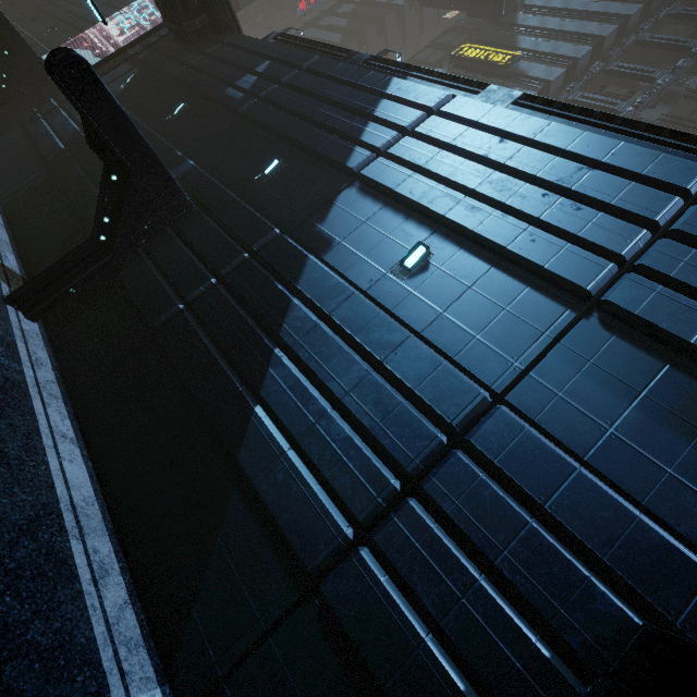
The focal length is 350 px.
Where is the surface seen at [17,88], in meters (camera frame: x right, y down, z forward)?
(-16.98, -13.35, 17.91)

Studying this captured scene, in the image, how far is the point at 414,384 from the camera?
558 centimetres

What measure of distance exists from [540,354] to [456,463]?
242 centimetres

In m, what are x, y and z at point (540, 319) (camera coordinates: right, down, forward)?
(3.22, -0.48, 5.83)

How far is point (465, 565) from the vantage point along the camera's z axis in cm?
430

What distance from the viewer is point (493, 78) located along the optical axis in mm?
26219

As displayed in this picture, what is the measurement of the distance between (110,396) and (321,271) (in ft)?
16.8

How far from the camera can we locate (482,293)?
6332 mm

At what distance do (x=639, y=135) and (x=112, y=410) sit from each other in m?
12.6

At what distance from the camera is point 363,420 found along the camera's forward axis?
18.0 ft

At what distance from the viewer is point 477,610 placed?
13.4 ft

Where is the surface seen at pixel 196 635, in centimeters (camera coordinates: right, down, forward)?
(-210, 397, 482)

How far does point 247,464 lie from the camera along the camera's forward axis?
5605 millimetres

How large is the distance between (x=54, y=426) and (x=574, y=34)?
38988 mm

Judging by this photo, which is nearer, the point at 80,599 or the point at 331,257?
the point at 80,599

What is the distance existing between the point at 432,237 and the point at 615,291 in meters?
3.33

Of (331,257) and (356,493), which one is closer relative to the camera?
(356,493)

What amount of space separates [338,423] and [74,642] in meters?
4.06

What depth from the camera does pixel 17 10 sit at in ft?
106

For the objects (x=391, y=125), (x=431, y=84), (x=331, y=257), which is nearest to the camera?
(x=331, y=257)

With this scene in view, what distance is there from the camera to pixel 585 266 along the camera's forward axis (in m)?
5.87

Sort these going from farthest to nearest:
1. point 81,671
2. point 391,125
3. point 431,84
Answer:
point 431,84, point 391,125, point 81,671

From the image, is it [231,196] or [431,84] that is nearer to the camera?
[231,196]
